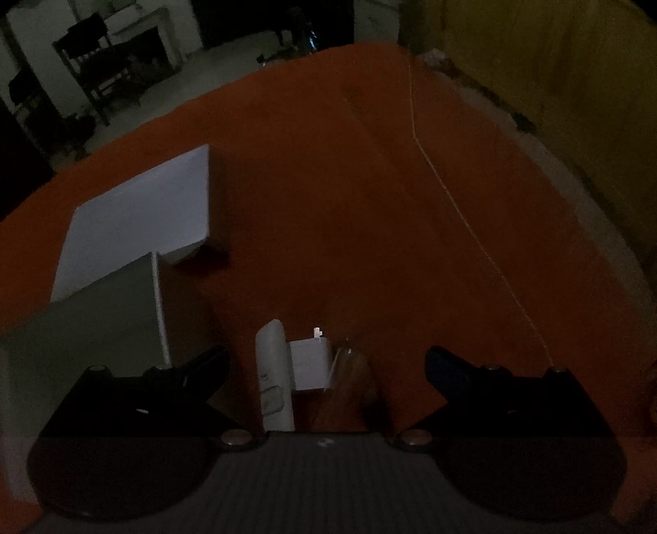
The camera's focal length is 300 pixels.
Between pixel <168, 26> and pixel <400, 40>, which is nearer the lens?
The closer one is pixel <400, 40>.
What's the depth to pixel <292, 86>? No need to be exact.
It's about 665 mm away.
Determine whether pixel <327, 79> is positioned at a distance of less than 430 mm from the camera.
Nope.
